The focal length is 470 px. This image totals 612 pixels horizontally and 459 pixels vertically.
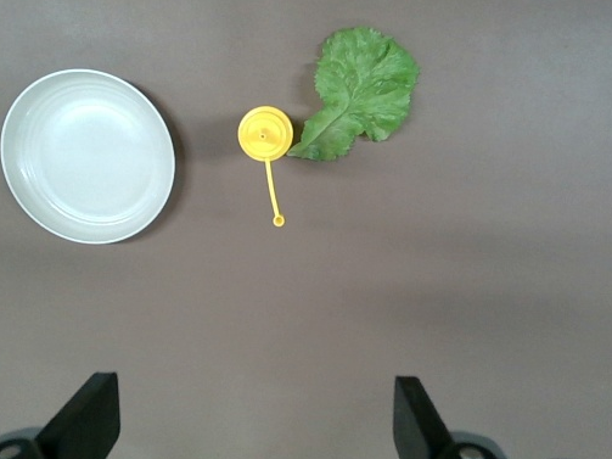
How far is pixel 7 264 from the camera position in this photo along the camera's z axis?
576 millimetres

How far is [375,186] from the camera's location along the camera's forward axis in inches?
22.08

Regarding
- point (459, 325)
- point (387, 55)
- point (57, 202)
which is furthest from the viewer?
point (459, 325)

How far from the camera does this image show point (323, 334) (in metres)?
0.606

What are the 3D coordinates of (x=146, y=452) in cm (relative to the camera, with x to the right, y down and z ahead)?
(-22.0, 30.7, 64.7)

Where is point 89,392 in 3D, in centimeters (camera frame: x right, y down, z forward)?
(-6.2, 4.7, 13.3)

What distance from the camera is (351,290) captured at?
592mm

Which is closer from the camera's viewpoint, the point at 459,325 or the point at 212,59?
the point at 212,59

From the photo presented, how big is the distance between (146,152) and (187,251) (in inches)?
5.05

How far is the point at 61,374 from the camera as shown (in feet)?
2.019

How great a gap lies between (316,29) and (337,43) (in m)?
0.029

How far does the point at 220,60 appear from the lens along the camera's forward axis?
521mm

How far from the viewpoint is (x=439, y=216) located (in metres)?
0.570

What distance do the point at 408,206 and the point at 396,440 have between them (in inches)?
17.29

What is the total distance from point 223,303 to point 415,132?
12.33 inches

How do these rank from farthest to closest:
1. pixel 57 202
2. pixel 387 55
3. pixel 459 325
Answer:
pixel 459 325 → pixel 57 202 → pixel 387 55

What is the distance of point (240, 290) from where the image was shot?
23.22 inches

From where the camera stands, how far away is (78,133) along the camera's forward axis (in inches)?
20.92

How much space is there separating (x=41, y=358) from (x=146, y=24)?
0.443m

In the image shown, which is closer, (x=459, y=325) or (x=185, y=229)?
(x=185, y=229)

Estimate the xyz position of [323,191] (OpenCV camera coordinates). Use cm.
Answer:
(2.0, -4.5, 56.1)

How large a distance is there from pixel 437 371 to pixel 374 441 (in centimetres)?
13.1

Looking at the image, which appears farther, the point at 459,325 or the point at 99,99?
the point at 459,325
